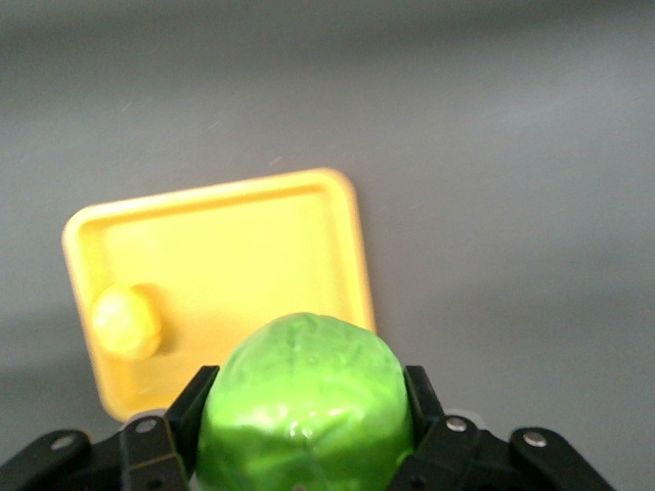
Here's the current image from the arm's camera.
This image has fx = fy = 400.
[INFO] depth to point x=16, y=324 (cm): 49
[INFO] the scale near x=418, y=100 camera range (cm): Not found
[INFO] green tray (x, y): Not visible
